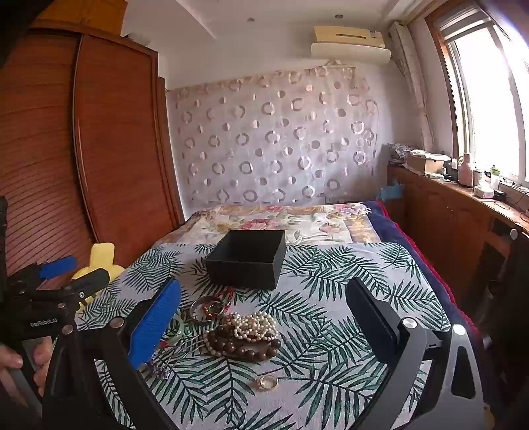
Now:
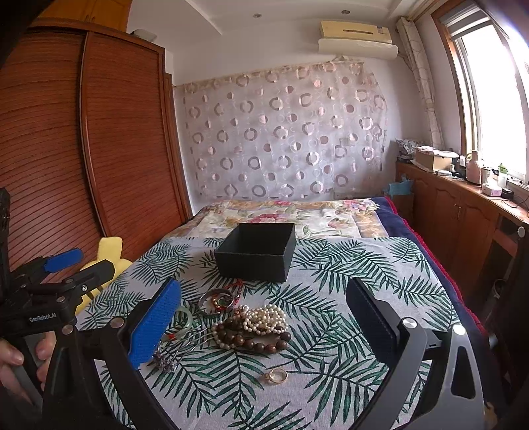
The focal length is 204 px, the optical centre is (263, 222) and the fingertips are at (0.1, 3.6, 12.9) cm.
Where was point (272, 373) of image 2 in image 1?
[263, 380]
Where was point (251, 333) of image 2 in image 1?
[241, 340]
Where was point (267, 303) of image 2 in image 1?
[257, 310]
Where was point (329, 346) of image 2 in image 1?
[319, 352]
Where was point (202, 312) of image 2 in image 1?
[193, 319]
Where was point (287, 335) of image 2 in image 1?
[277, 342]
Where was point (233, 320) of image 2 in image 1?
[224, 327]
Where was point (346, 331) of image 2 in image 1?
[336, 338]
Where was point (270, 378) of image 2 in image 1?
[261, 385]
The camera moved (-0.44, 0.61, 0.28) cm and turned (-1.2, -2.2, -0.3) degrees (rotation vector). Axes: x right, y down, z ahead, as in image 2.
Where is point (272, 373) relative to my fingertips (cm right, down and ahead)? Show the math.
In image 1: (263, 380)
Lens distortion: too large to triangulate
Depth by eye ≈ 18.8 cm
Right of the camera ≈ 1.1 cm
Down from the camera ≈ 17.4 cm
Offset = (right, down, depth) - fingertips = (1.1, 17.4, 18.8) - (0.1, 3.6, 12.9) = (1.0, 13.8, 5.9) cm
Between the fingers? no
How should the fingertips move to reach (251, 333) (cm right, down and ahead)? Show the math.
In image 1: (241, 340)
Lens distortion: too large to triangulate
Depth by eye ≈ 24.2 cm
Right of the camera ≈ -1.7 cm
Down from the camera ≈ 14.7 cm
Offset = (right, down, depth) - fingertips = (-1.7, 14.7, 24.2) - (0.1, 3.6, 12.9) = (-1.8, 11.1, 11.3) cm
Between the fingers? no
